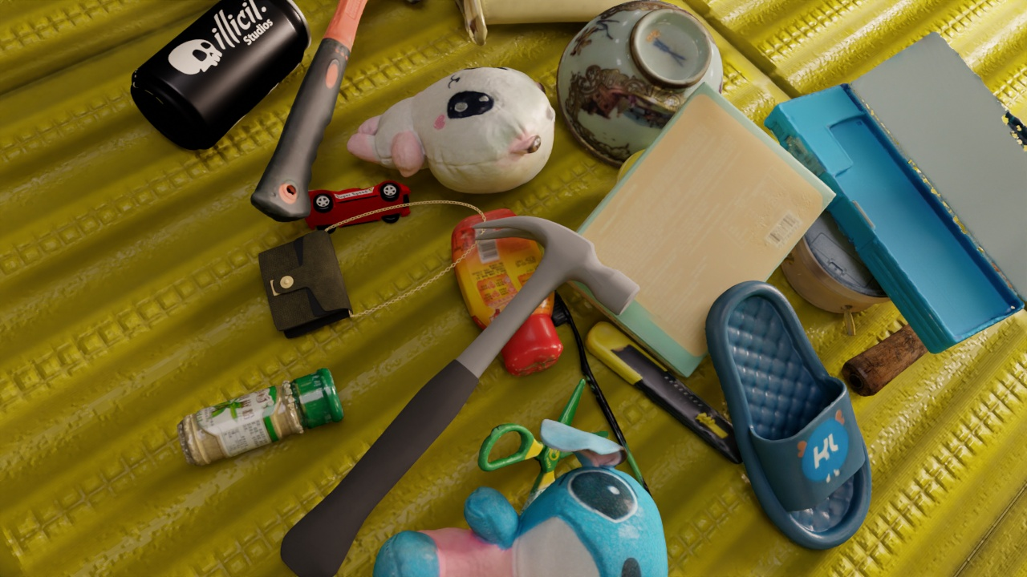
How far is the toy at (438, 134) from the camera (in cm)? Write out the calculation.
Edges: (350, 137), (554, 137)
Actual size across the view ~ 17.6 cm
Size in the image = 554 - 350 = 204 px
Focal length ~ 740 px
Distance from the camera = focal length * actual size / size in the image = 740 * 17.6 / 204 = 63.8 cm
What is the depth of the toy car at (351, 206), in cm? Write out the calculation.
Edges: (310, 208), (409, 199)
Actual size across the view ~ 8.3 cm
Size in the image = sqrt((409 - 310)**2 + (208 - 199)**2) = 99 px
Distance from the camera = focal length * actual size / size in the image = 740 * 8.3 / 99 = 62.0 cm
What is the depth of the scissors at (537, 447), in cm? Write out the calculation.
Edges: (490, 471), (583, 379)
Actual size across the view ~ 9.6 cm
Size in the image = sqrt((583 - 490)**2 + (471 - 379)**2) = 131 px
Distance from the camera = focal length * actual size / size in the image = 740 * 9.6 / 131 = 54.2 cm
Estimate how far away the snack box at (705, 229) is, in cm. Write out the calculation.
Edges: (768, 134), (613, 322)
Actual size across the view ~ 19.8 cm
Size in the image = sqrt((768 - 613)**2 + (322 - 134)**2) = 244 px
Distance from the camera = focal length * actual size / size in the image = 740 * 19.8 / 244 = 60.0 cm
